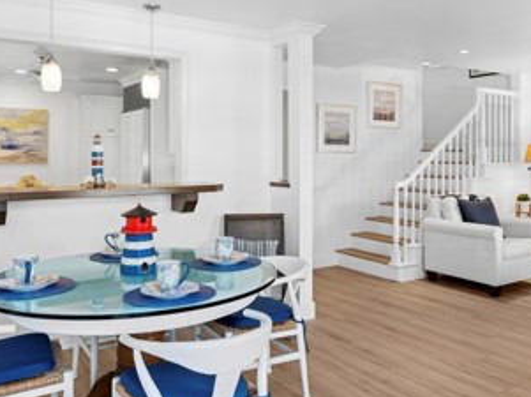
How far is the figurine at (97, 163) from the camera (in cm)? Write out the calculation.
Endpoints: (96, 133), (98, 188)
Physical size ≈ 39.1 cm
Apparent size = sqrt((98 - 96)^2 + (188 - 133)^2) = 55 px
Focal length ≈ 500 px
Distance = focal length * physical size / apparent size = 500 * 39.1 / 55 = 355.5 cm
